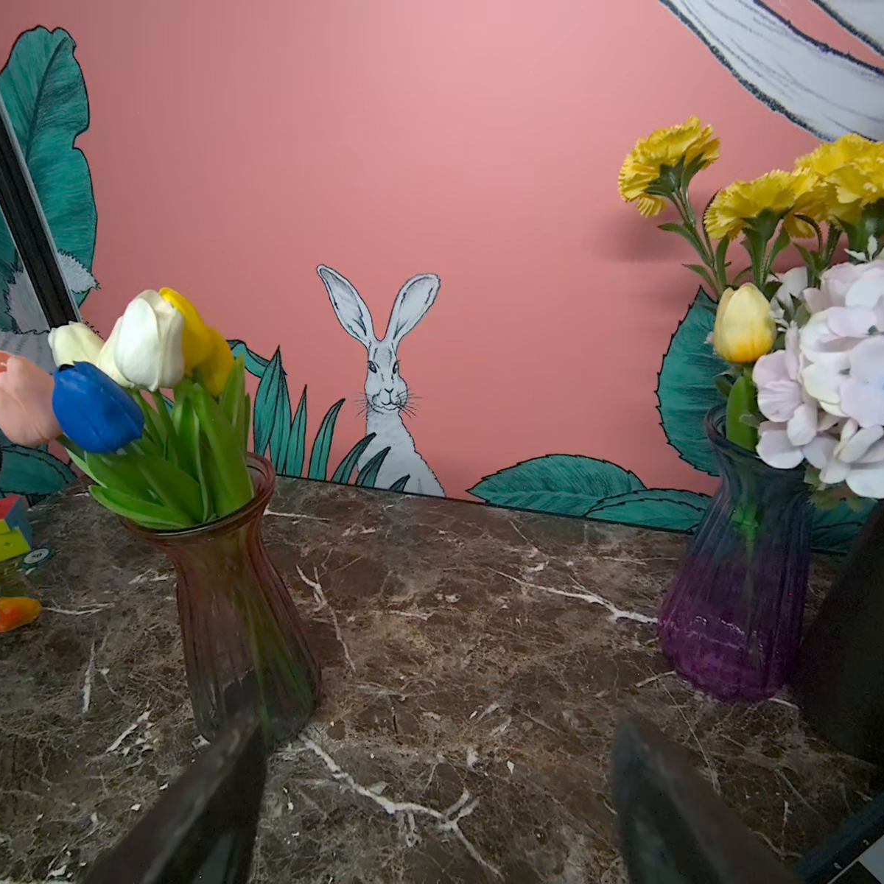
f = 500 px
Suppose someone stood far beyond both objects, looking straight back toward the camera. Which would be nearer to them, the bloom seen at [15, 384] or the purple vase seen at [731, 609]? -> the purple vase
Would it be false to say the purple vase is to the left of the bloom from the camera's view? -> yes
Suppose a camera move to centre the bloom is too large. Which side of centre will the bloom end up on, right or left? -> right
If this photo were printed and then turned round through a full circle, which side would the purple vase be on, right or left? -> right
